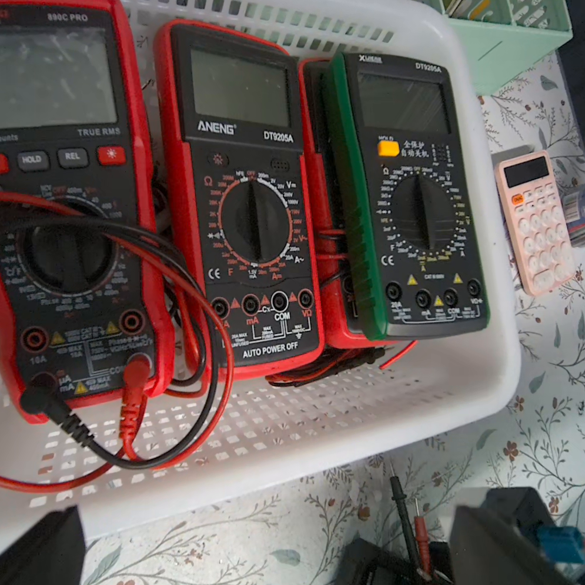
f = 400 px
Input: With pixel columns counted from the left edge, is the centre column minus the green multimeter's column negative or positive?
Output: negative
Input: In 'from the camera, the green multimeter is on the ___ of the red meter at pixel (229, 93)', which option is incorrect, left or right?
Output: left
